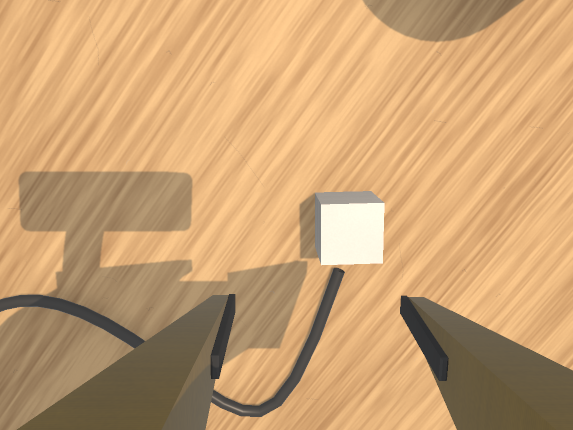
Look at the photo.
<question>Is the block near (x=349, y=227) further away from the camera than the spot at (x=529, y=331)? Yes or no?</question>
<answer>No.</answer>
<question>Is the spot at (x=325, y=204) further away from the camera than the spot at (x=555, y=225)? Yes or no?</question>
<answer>No.</answer>
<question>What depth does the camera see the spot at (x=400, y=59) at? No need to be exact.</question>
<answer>21 cm.</answer>
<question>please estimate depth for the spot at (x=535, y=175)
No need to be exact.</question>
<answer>22 cm.</answer>
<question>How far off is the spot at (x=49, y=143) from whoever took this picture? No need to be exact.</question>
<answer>21 cm.</answer>
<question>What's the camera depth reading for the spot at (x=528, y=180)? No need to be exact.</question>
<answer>22 cm.</answer>
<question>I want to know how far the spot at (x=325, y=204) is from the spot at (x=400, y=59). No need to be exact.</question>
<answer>7 cm.</answer>
